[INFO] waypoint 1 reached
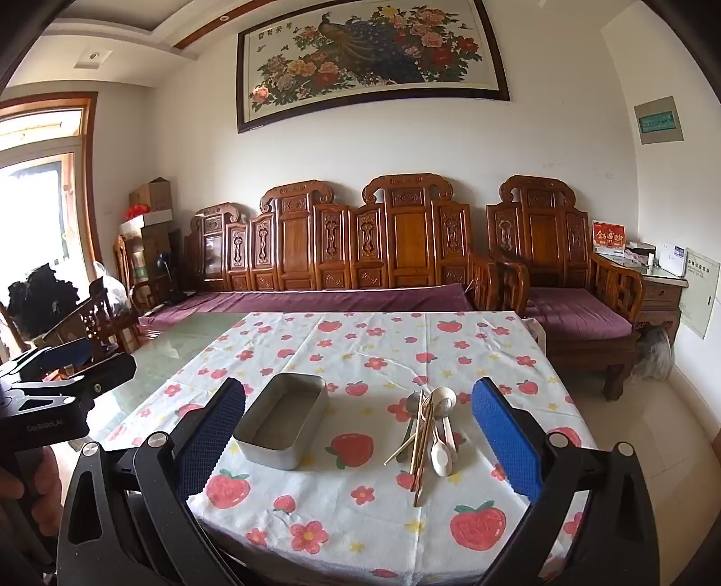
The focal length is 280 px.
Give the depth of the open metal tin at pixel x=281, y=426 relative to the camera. 0.49 meters.
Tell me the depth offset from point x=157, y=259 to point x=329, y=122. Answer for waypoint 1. -0.27 meters.
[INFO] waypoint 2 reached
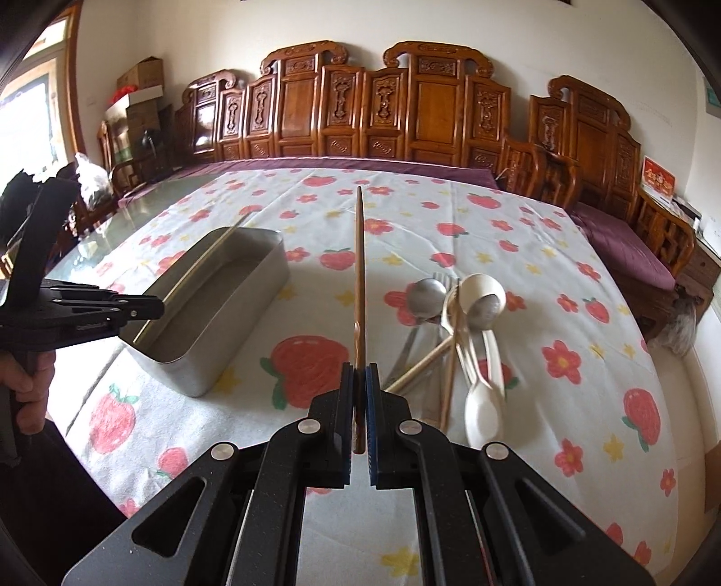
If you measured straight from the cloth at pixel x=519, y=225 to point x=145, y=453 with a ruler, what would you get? 0.64 meters.
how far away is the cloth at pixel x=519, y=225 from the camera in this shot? 0.46 meters.
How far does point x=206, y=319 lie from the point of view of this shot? 0.29 meters.
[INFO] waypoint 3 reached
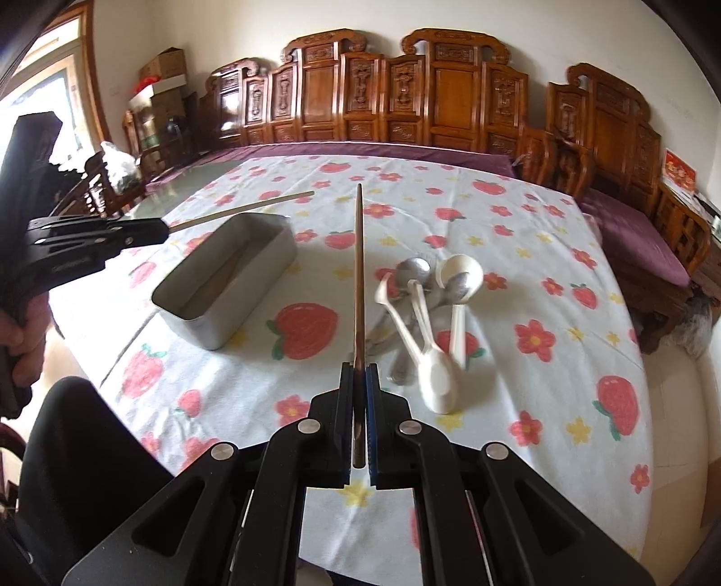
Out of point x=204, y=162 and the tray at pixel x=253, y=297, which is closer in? The tray at pixel x=253, y=297.
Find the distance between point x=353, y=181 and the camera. 0.58 meters.
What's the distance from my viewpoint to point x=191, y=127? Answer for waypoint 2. 1.35 meters.
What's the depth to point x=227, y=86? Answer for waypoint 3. 1.28 meters.
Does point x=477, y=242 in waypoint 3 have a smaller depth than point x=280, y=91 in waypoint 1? Yes.
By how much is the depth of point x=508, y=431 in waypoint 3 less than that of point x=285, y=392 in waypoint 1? 0.38 meters.
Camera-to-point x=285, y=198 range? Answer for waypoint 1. 1.65 meters.
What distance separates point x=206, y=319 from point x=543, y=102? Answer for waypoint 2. 1.52 meters.
